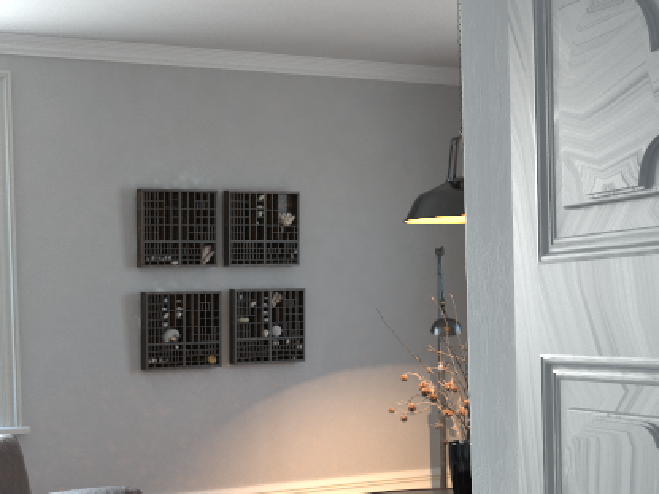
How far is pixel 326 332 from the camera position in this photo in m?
8.09

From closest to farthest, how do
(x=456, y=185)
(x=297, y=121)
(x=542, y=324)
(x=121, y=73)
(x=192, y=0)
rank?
1. (x=542, y=324)
2. (x=456, y=185)
3. (x=192, y=0)
4. (x=121, y=73)
5. (x=297, y=121)

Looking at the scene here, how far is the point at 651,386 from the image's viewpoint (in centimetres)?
229

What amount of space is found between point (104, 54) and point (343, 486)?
278cm

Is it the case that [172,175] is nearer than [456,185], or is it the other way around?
[456,185]

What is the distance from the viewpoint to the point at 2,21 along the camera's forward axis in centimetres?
669

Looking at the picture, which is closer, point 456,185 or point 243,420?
point 456,185

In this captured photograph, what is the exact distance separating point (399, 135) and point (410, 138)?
0.09 m

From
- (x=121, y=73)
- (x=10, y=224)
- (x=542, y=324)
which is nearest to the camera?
(x=542, y=324)

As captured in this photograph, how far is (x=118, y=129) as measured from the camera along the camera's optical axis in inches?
291

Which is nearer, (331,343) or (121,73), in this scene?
(121,73)

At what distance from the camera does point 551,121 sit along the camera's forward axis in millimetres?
2573

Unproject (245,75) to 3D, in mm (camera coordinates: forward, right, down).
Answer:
(7860, -470, -943)

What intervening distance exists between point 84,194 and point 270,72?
1361 mm

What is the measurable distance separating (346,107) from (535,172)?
5.70 metres

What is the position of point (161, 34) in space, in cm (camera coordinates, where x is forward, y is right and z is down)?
(719, -86, -108)

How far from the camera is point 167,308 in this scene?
7.41 m

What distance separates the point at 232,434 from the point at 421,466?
1343mm

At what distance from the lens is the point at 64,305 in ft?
23.4

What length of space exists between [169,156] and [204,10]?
1092 millimetres

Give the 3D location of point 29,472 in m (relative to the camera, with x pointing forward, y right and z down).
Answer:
(6.97, -1.52, 1.14)

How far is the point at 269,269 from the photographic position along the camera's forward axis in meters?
7.88

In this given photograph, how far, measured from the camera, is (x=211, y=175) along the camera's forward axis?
770 cm
